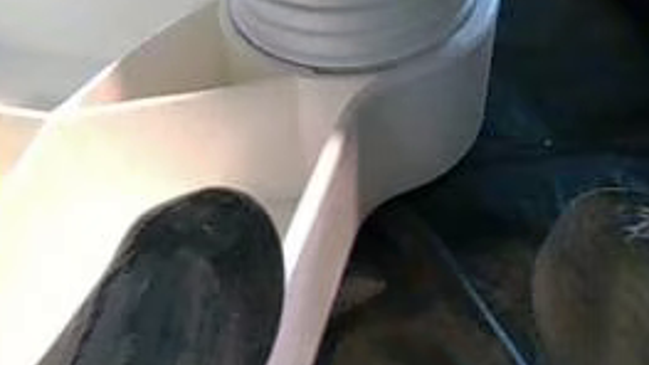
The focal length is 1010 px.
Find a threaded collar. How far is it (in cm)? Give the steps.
Pixel: (356, 25)
Edge pixels: (228, 13), (472, 2)
Size in pixels = √((472 - 228)² + (13 - 2)²) = 244 px
Actual size ≈ 4.7 cm
Depth = focal length × actual size / size in pixels = 1010 × 4.7 / 244 = 19.5 cm
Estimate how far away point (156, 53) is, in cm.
19.4
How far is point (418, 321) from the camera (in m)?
0.176
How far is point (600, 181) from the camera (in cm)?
19.8
